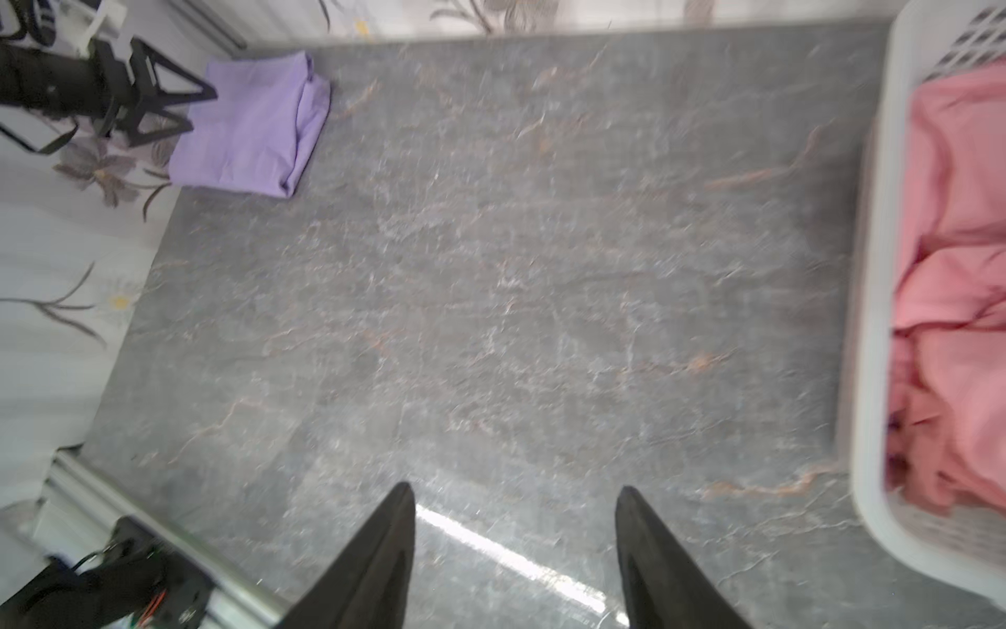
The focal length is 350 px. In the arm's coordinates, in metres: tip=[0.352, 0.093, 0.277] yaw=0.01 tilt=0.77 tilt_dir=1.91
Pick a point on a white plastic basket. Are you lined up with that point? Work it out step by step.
White plastic basket: pixel (876, 327)
Going straight down, the gripper lands at: (593, 434)
Error right in the picture ≈ 0.174 m
Error up in the picture ≈ 0.066 m
Picture right, in the arm's axes = (cos(yaw), sin(yaw)) = (cos(0.01), sin(0.01)) = (1.000, 0.010)
Picture up, in the arm's axes = (-sin(yaw), cos(yaw)) = (-0.010, 1.000)
Move = error right × picture right + error up × picture up = 0.174 × (1.000, 0.010) + 0.066 × (-0.010, 1.000) = (0.173, 0.068) m
Target = tip + move = (0.352, 0.093) + (0.173, 0.068) = (0.525, 0.161) m
Distance to move = √(0.173² + 0.068²) = 0.186 m
Lined up (within 0.02 m)? 0.186 ≥ 0.02, so no
